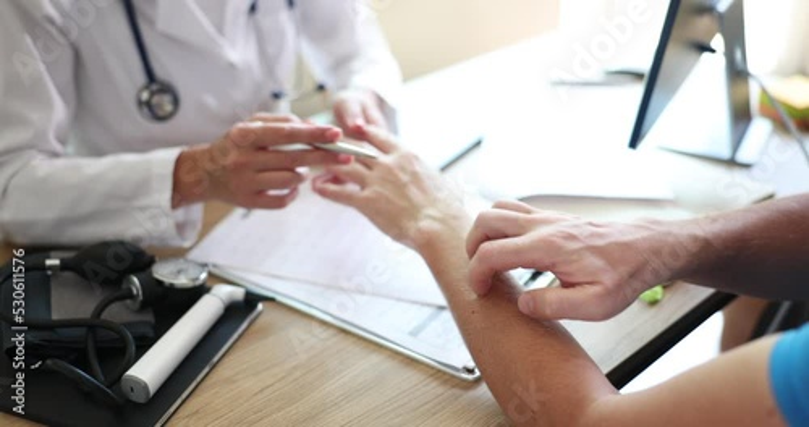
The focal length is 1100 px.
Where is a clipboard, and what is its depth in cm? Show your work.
Position in the image: (353, 327)
Edges: (211, 266), (479, 372)
Span in pixels = sqrt((479 - 211)**2 + (372 - 266)**2) = 288 px
True span ~ 24.9 cm
Distance = focal length * true span / span in pixels = 1100 * 24.9 / 288 = 95.1 cm
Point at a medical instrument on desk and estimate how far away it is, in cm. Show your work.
Position in the image: (178, 343)
Edges: (127, 395), (233, 287)
Span in pixels = sqrt((233 - 127)**2 + (395 - 287)**2) = 151 px
True span ~ 12.6 cm
Distance = focal length * true span / span in pixels = 1100 * 12.6 / 151 = 91.8 cm
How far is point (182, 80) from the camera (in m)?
1.21
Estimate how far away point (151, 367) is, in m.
0.88
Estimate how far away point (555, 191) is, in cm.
114.2
